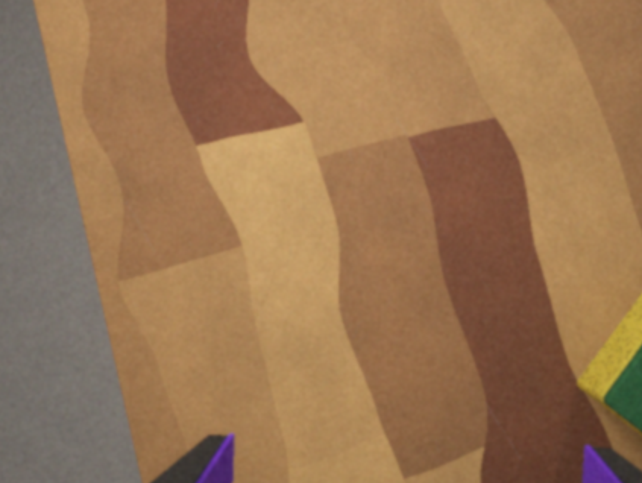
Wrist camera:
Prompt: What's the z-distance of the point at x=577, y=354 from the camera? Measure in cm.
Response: 23.4

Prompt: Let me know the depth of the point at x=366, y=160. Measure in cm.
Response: 26.5

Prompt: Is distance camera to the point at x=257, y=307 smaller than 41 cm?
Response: yes

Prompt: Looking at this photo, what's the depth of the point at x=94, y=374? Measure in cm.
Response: 115.8

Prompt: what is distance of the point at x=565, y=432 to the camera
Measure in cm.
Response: 23.3

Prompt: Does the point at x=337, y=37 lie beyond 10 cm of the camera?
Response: yes

